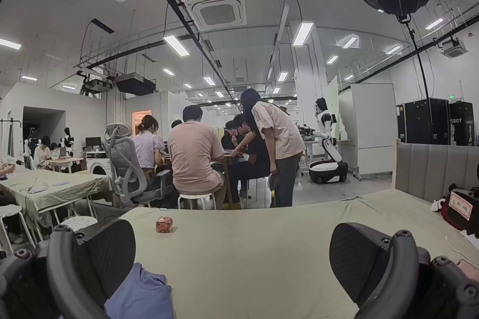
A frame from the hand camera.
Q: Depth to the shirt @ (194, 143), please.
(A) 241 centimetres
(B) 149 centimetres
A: B
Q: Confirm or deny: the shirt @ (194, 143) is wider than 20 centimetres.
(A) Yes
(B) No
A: A
